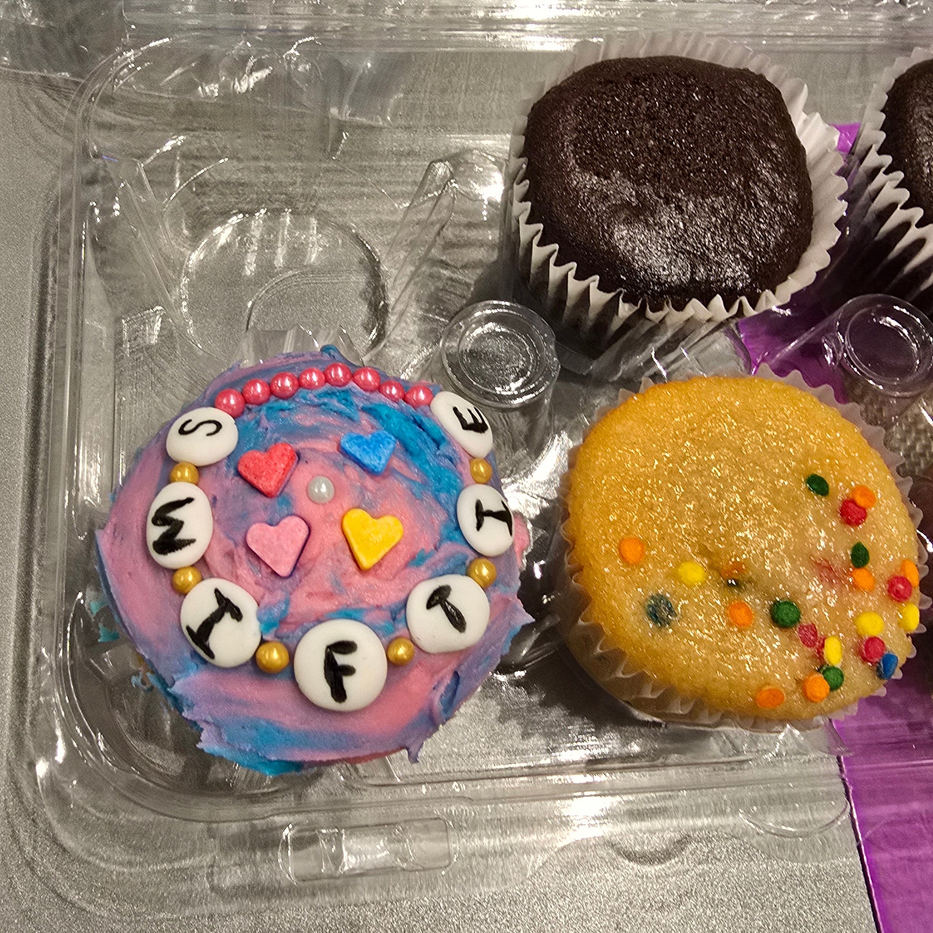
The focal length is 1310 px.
Estimate how far from the lens the vanilla cupcake near (738, 553) is. Roughly is fine. Reply in plain English.
Roughly 26 centimetres from the viewpoint.
What's the camera's distance to the row of pink pearls? Roughly is fine. Reply in plain English.
It's roughly 24 centimetres from the lens.
The chocolate cupcake near (670, 187) or the white letter candy near (341, 665): which one is farther away from the camera? Reply in plain English.
The chocolate cupcake sits farther back.
Work out how far the surface at (467, 337) is from the decorated cupcake near (317, 562). Roughly is fine. Reply in plain English.
About 9 centimetres, straight-line.
